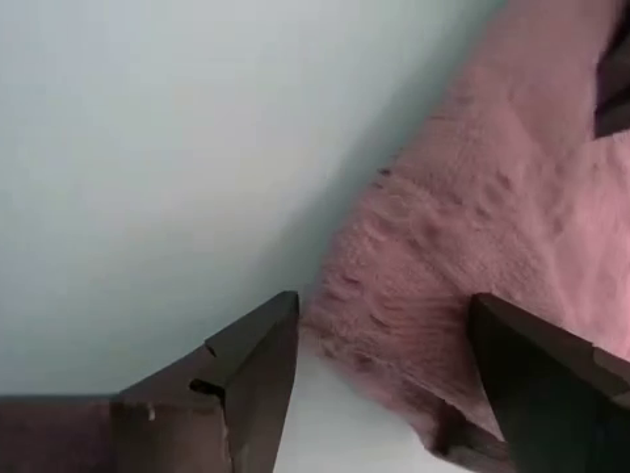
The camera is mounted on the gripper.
The depth of the point at 133,314 is 107 mm.
Looking through the camera, the point at 323,375 is about 143 mm away.
The vector from the point at 323,375 to the point at 295,226 has a length of 51 mm.
The camera sees the point at 289,21 at a depth of 132 mm.
The distance from the point at 133,314 to the point at 146,59 is 63 mm.
The point at 446,259 lies at roughly 114 mm from the camera.
The camera depth at the point at 355,288 is 109 mm.
